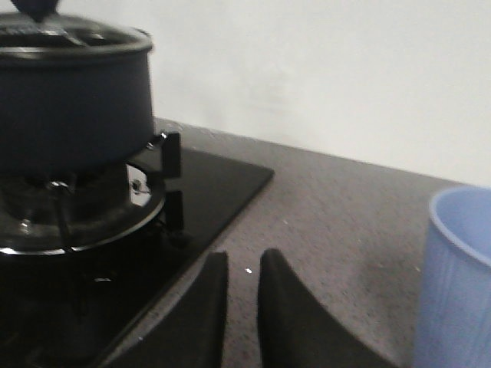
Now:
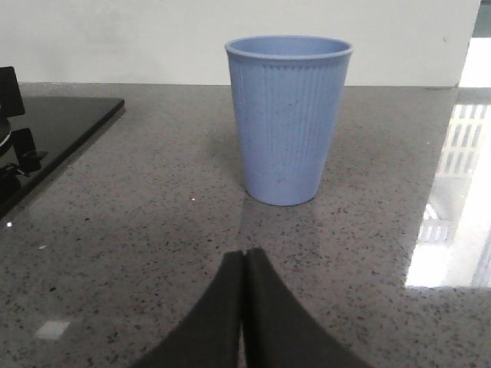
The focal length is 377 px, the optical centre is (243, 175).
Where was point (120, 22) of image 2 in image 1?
[288, 85]
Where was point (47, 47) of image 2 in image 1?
[213, 97]
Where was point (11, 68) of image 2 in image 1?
[177, 135]
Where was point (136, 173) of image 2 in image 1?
hidden
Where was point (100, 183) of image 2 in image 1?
[236, 301]
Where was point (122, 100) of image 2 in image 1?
[271, 172]
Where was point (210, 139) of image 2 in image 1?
[365, 258]
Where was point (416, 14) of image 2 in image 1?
out of view
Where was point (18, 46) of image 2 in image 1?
[188, 91]
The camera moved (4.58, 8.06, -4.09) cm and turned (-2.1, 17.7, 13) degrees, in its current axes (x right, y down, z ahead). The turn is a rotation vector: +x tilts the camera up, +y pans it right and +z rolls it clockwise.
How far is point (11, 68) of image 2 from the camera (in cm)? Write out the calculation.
Match in image 1: (177, 135)
Lens distortion: small
Corrected for the turn = (177, 135) rotated by (2.1, -17.7, -13) degrees = (36, 148)
Shift in y = 148 - 68 = 80 px
Pixels from centre = 148 - 175 = -27 px
Depth = (focal length × move down - pixels from centre × move ahead) / shift = (377 × 8.06 - (-27) × (-4.09)) / 80 = (3038.62 - 110.43) / 80 = 2928.19 / 80 = 36.6 cm
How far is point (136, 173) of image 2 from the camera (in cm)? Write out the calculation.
Match in image 1: hidden, so can't triangulate
Estimated depth ≈ 31.4 cm
